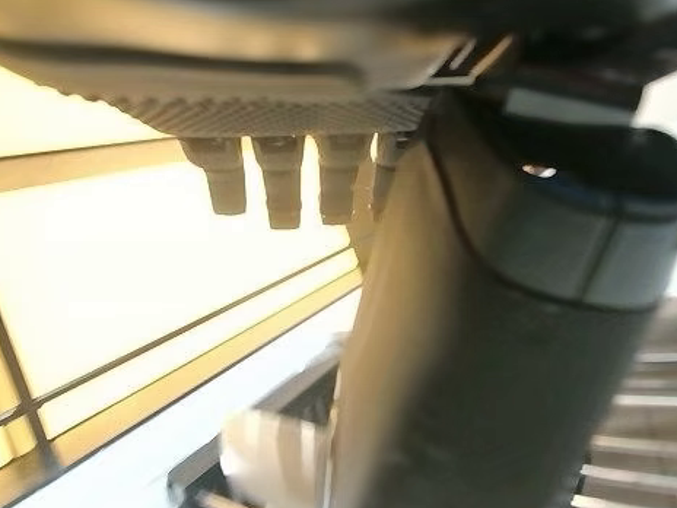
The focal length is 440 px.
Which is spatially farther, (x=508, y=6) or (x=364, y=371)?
(x=364, y=371)

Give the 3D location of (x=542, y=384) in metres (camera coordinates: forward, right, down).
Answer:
(0.061, 0.027, 0.017)

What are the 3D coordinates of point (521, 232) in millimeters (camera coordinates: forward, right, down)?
(51, 21, -2)

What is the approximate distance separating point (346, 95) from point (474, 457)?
59 millimetres

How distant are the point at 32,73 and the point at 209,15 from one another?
30 mm

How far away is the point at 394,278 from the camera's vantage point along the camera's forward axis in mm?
65

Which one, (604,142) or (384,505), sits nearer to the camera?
(604,142)

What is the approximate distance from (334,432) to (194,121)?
67 mm

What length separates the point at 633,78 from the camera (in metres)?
0.053

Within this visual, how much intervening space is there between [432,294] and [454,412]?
2.0 cm

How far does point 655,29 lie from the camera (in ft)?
0.168

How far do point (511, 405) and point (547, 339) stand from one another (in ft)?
0.041

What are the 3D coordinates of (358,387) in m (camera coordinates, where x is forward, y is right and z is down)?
(0.080, 0.004, 0.024)

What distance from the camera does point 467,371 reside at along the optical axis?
0.062 meters

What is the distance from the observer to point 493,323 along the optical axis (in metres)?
0.057

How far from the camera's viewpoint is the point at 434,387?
0.066m

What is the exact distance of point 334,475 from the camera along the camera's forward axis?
93 mm

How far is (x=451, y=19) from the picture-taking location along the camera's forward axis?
49mm

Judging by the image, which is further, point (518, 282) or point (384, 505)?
point (384, 505)

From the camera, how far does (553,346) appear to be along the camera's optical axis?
58 mm
